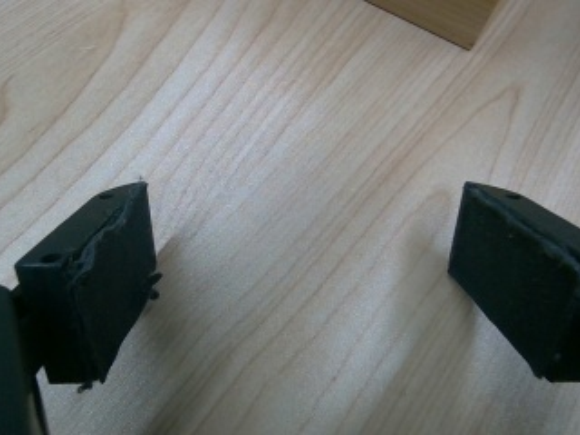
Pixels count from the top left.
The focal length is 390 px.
Query: What's the z-distance of the box located at [439, 17] from the camera (cm)?
Result: Approximately 13.2 cm.
Query: What's the z-distance of pixel [377, 44] from the camera (cm)?
Result: Approximately 13.5 cm.
Query: What's the z-distance of pixel [546, 122] from the camera (cm)?
Result: Approximately 12.4 cm.
Query: What's the z-distance of pixel [37, 46] from the camera (cm)?
Result: Approximately 13.0 cm.
Query: What's the z-distance of pixel [153, 356] from the camera (cm)?
Result: Approximately 9.1 cm.
Query: What's the z-distance of pixel [42, 173] from the camera (cm)?
Result: Approximately 11.0 cm.
Query: What's the depth to pixel [231, 69] (cm)?
Result: Approximately 12.8 cm.
Query: In this picture, how far from the camera is pixel [528, 144] (cm)?
Result: Approximately 12.0 cm.
